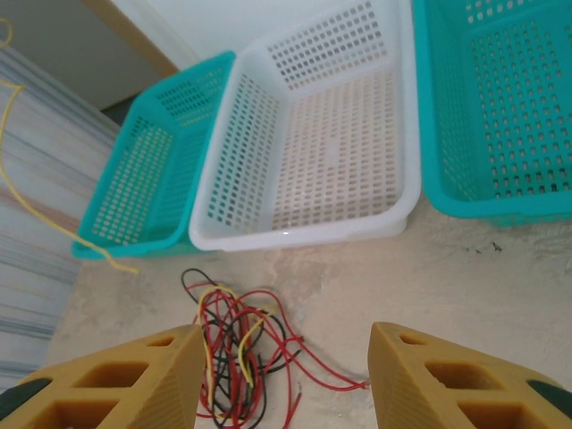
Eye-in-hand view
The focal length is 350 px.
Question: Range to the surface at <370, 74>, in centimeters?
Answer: 51.6 centimeters

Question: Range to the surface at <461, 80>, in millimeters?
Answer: 415 millimeters

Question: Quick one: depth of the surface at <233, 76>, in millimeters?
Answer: 530 millimeters

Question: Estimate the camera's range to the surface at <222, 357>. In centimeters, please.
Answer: 41.9 centimeters

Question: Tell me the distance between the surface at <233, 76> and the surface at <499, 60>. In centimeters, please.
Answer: 35.2 centimeters

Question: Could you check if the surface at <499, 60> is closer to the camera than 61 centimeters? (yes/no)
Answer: yes

